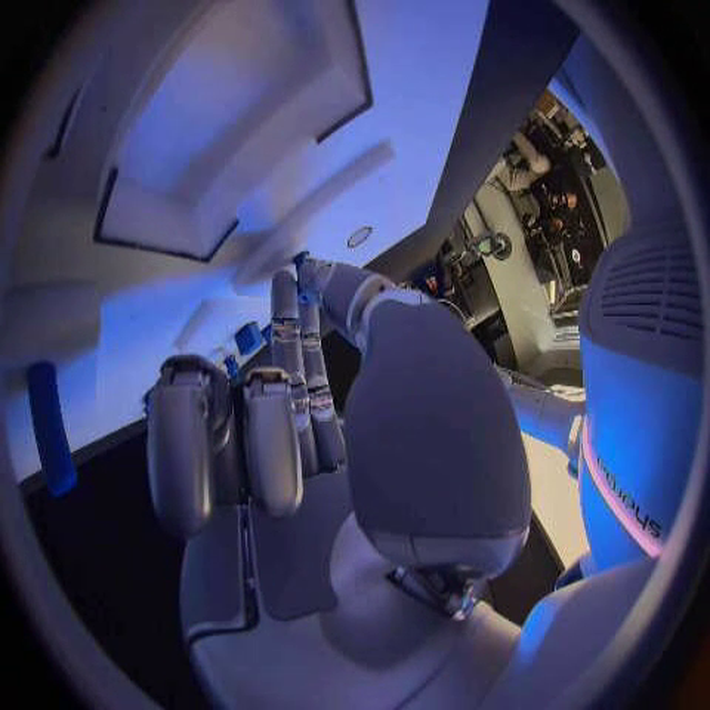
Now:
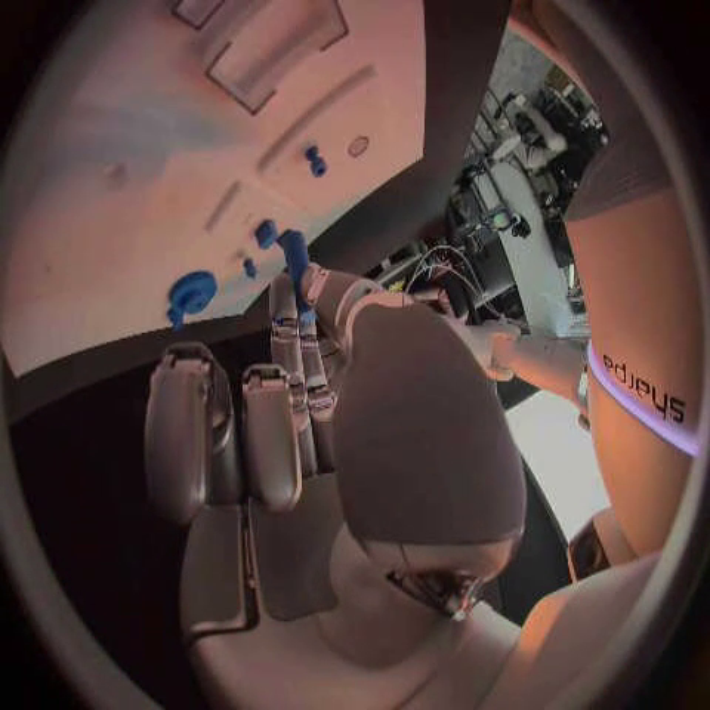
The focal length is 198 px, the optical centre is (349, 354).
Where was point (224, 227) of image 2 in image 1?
[199, 342]
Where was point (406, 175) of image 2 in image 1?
[404, 242]
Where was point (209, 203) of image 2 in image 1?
[176, 331]
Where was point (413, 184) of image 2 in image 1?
[410, 246]
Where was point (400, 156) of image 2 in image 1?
[402, 230]
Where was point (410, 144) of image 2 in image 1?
[415, 218]
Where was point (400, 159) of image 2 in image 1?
[401, 232]
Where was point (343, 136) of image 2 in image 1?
[342, 233]
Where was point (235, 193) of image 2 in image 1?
[208, 315]
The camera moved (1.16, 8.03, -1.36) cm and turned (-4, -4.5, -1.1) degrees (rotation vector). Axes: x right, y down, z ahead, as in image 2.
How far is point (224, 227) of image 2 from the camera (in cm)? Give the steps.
Same point in image 1: (199, 342)
Lens distortion: too large to triangulate
Estimated depth ~ 15.6 cm
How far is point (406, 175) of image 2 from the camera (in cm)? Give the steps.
Same point in image 1: (404, 242)
Lens distortion: too large to triangulate
Estimated depth ~ 24.8 cm
